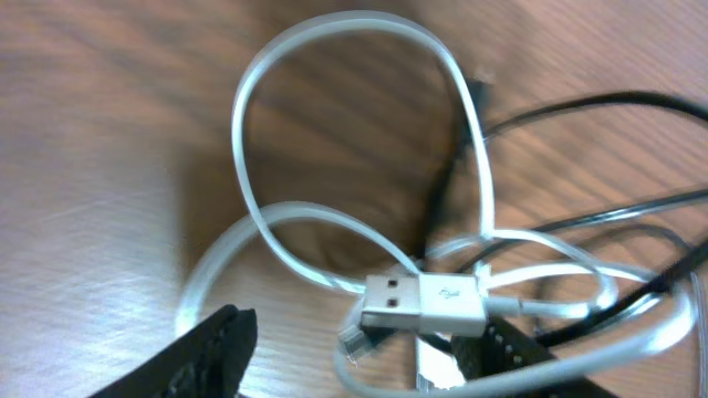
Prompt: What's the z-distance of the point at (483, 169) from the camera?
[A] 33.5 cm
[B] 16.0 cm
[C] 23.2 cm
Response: B

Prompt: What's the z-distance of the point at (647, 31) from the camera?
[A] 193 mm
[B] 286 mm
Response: A

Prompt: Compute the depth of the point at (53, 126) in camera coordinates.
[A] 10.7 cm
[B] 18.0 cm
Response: A

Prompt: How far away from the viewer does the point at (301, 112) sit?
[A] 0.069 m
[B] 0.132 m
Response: B

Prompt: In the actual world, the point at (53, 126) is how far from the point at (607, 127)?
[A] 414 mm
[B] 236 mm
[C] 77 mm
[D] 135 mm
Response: B

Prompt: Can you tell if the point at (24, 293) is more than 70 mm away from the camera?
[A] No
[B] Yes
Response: B

